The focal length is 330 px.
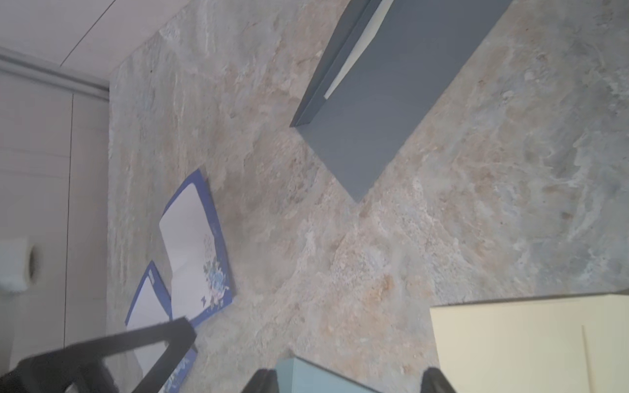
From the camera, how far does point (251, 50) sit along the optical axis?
40.8 cm

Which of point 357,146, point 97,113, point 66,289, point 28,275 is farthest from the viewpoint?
point 97,113

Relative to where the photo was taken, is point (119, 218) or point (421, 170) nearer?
point (421, 170)

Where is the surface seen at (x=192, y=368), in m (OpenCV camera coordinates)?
(-0.153, 0.206, 0.445)

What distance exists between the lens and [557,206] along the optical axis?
0.196 metres

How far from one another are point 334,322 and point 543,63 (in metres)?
0.253

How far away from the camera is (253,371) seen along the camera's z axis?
0.371 meters

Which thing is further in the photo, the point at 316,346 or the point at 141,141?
the point at 141,141

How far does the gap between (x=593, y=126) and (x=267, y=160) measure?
0.964 ft

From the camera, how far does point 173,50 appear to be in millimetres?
528

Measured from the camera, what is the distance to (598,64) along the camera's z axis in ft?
0.611

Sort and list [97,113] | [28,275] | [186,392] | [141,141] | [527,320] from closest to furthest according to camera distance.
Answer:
[527,320] < [28,275] < [186,392] < [141,141] < [97,113]

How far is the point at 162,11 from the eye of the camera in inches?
20.39

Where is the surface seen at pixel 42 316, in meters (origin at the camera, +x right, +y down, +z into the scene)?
(-0.453, 0.188, 0.606)

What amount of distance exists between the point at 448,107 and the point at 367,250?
129 mm

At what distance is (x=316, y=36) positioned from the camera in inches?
13.36

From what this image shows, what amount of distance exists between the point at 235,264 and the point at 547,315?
317mm

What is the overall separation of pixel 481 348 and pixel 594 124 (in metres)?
0.154

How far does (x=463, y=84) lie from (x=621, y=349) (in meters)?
0.184

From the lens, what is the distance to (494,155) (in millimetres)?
223

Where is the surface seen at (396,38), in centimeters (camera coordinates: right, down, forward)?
(7.2, -12.7, 27.9)

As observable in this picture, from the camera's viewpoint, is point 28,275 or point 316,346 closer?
point 28,275

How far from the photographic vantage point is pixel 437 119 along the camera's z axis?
0.252 meters
